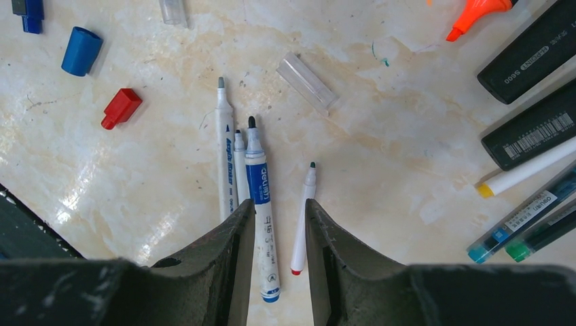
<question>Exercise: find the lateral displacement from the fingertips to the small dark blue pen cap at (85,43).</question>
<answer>left by 136 mm</answer>
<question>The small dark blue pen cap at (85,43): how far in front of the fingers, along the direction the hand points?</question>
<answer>approximately 113 mm</answer>
